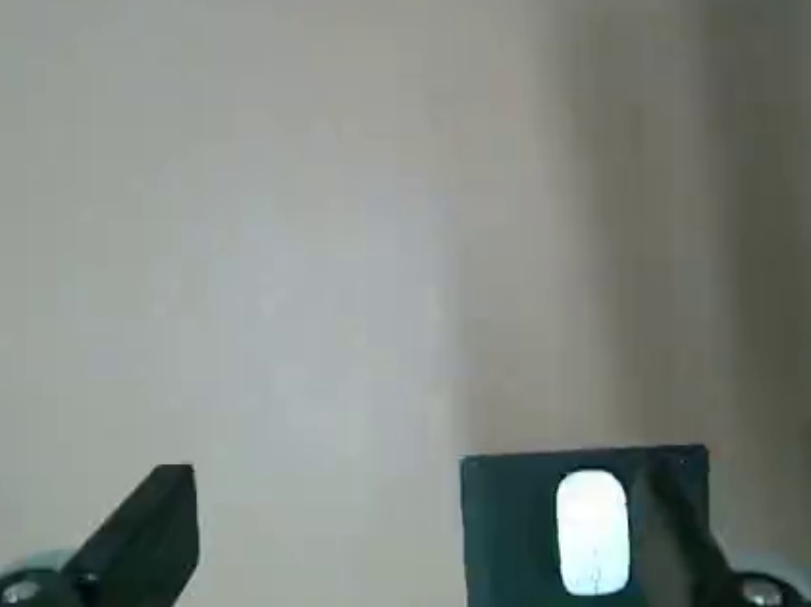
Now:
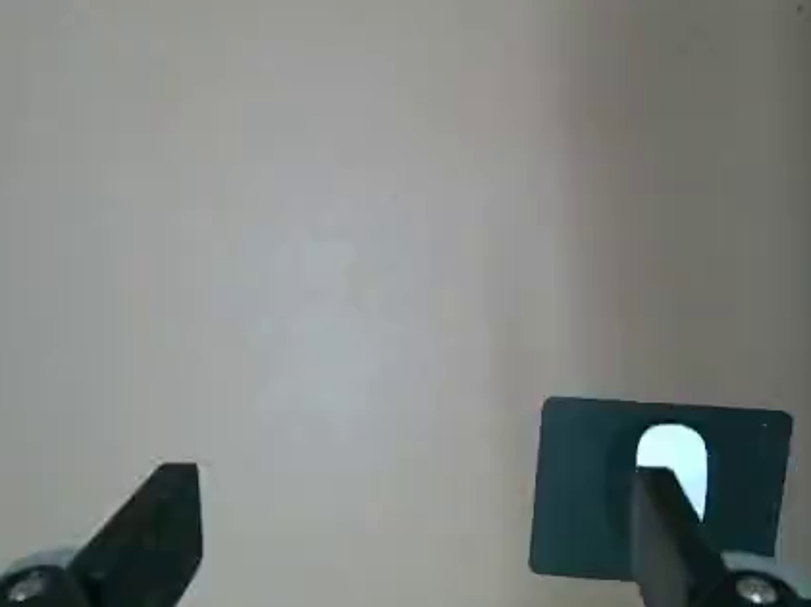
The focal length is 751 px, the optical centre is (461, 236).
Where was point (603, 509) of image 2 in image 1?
[533, 559]
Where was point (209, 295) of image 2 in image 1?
[118, 394]
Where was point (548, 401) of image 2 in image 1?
[464, 461]
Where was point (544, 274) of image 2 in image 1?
[443, 338]
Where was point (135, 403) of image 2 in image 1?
[60, 507]
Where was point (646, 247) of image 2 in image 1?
[540, 301]
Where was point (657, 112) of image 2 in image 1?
[533, 168]
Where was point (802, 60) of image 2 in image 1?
[669, 101]
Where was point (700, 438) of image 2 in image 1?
[617, 481]
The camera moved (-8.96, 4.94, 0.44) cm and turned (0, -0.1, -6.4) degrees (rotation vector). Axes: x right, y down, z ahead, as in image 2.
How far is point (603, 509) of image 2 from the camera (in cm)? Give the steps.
Same point in image 1: (533, 559)
Lens distortion: small
Without the rotation = (533, 559) rotated by (0, 0.1, 6.4) degrees = (498, 565)
Parallax in x = 498 - 603 = -105 px
Pixels from centre = 498 - 461 = 37 px
Depth = (focal length * move right - pixels from centre * move ahead) / parallax = (751 * (-8.96) - 37 * 0.44) / (-105) = (-6728.96 - 16.28) / (-105) = -6745.24 / (-105) = 64.2 cm
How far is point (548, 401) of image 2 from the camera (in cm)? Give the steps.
Same point in image 1: (464, 461)
Lens distortion: small
Without the rotation = (464, 461) rotated by (0, 0.1, 6.4) degrees = (440, 460)
Parallax in x = 440 - 548 = -108 px
Pixels from centre = 440 - 461 = -21 px
Depth = (focal length * move right - pixels from centre * move ahead) / parallax = (751 * (-8.96) - (-21) * 0.44) / (-108) = (-6728.96 - (-9.24)) / (-108) = -6719.72 / (-108) = 62.2 cm
